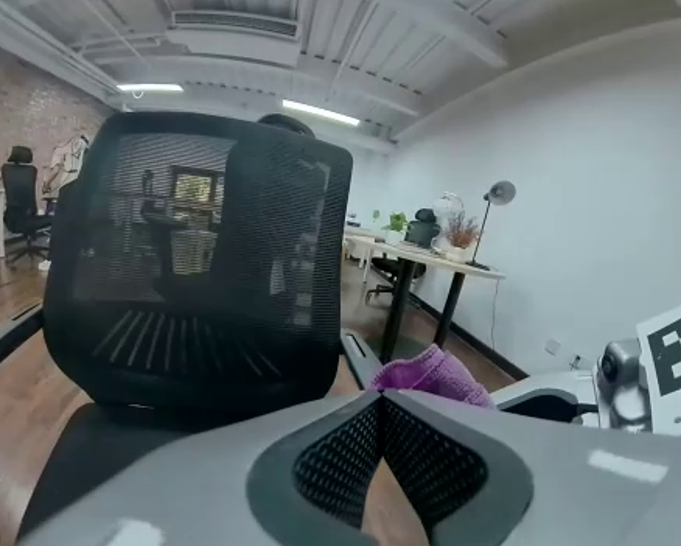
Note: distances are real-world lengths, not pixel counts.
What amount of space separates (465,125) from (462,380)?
3.05 m

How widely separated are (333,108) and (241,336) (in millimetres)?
4628

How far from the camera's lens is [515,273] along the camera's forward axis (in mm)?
1516

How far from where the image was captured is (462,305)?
6.719ft

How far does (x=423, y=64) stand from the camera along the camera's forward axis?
2.23 meters

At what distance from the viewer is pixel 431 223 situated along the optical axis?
263.5cm

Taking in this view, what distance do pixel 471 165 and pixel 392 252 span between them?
72.61 inches

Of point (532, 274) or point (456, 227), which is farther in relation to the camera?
point (532, 274)

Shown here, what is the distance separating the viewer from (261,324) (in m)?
0.34

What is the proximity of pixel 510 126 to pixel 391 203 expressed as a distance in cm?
244.9

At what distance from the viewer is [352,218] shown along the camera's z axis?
4.31 metres

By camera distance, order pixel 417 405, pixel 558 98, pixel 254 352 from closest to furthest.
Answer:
pixel 417 405
pixel 254 352
pixel 558 98

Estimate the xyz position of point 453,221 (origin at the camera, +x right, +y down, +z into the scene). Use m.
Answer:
(0.586, -0.275, 1.128)

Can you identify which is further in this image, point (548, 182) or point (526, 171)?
point (526, 171)

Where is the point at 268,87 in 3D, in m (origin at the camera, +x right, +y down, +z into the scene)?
(-1.381, -3.283, 3.564)

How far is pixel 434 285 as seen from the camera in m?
2.54

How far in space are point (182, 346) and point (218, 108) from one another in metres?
4.85

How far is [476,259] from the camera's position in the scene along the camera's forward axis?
6.385ft

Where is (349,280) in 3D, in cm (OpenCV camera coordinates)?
(11.9, 11.0, 335.7)

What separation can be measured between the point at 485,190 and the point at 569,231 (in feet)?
3.11

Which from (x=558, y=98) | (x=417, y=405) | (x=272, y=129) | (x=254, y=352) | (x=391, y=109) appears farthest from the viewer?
(x=391, y=109)

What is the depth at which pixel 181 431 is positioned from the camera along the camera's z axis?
32.4cm

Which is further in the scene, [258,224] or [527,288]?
[527,288]
